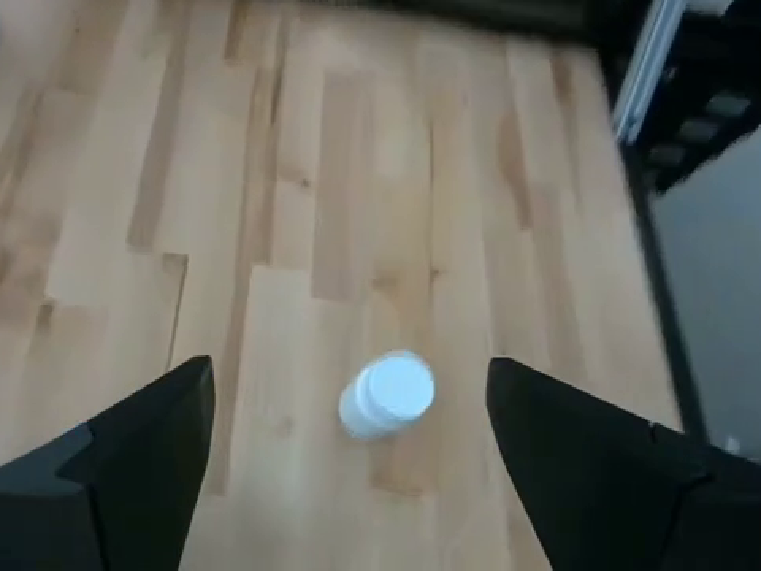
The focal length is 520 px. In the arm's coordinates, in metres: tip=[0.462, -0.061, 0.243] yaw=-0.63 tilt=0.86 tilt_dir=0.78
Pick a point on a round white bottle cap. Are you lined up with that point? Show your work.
Round white bottle cap: at (400, 394)
Going straight down, the gripper lands at: (258, 500)
Gap right in the image ≈ 0.066 m
Gap up in the image ≈ 0.046 m
Image right, in the arm's axes = (cos(yaw), sin(yaw)) = (cos(-0.63), sin(-0.63)) = (0.808, -0.589)
Image up, in the arm's axes = (-sin(yaw), cos(yaw)) = (0.589, 0.808)
Move = gap right · image right + gap up · image up = 0.066 · (0.808, -0.589) + 0.046 · (0.589, 0.808) = (0.080, -0.002) m
Goal = tip + move = (0.462, -0.061) + (0.080, -0.002) = (0.542, -0.063) m
Distance to move = √(0.080² + (-0.002)²) = 0.080 m
Lined up (within 0.02 m)? 0.080 ≥ 0.02, so no
